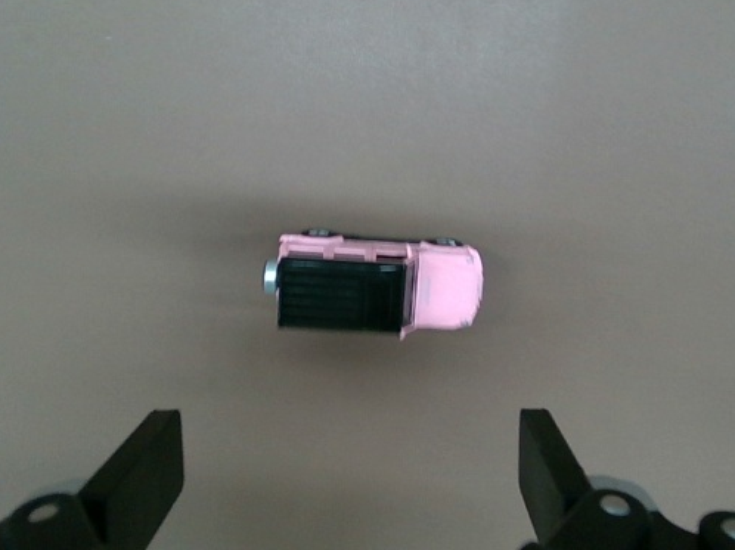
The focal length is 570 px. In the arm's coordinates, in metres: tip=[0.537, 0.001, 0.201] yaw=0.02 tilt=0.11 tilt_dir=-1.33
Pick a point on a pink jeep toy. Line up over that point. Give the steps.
Pink jeep toy: pixel (332, 280)
Where the gripper would land: (363, 251)
Error right in the picture ≈ -0.017 m
Error up in the picture ≈ -0.013 m
Picture right, in the arm's axes = (cos(yaw), sin(yaw)) = (cos(0.02), sin(0.02)) = (1.000, 0.020)
Picture up, in the arm's axes = (-sin(yaw), cos(yaw)) = (-0.020, 1.000)
Move = error right × picture right + error up × picture up = -0.017 × (1.000, 0.020) + (-0.013) × (-0.020, 1.000) = (-0.017, -0.013) m
Target = tip + move = (0.537, 0.001) + (-0.017, -0.013) = (0.520, -0.012) m
Length of the move = √((-0.017)² + (-0.013)²) = 0.021 m
Lined up before moving (within 0.02 m)? 0.021 ≥ 0.02, so no
